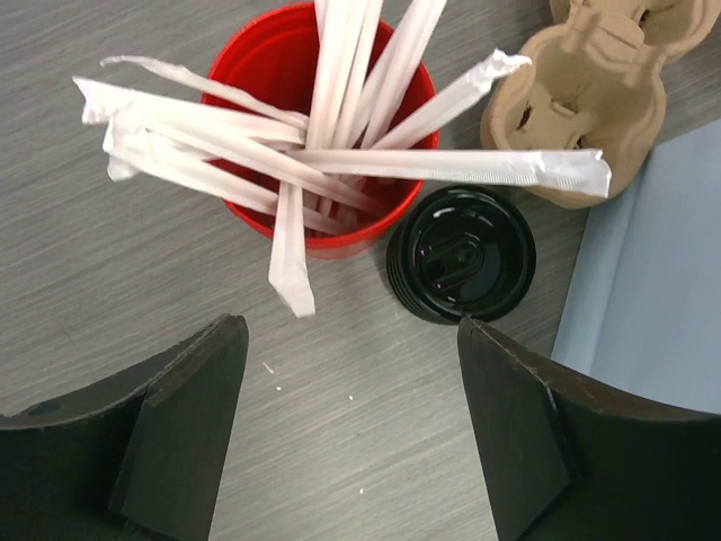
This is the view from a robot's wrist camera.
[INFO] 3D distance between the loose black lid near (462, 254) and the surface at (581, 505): 22.6 centimetres.
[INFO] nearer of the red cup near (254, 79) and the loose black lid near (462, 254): The red cup.
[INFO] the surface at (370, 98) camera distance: 21.1 centimetres.
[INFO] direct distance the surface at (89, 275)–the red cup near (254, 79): 21.2 centimetres.
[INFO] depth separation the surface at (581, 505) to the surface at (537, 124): 25.3 centimetres.
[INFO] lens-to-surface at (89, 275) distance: 33.3 centimetres.
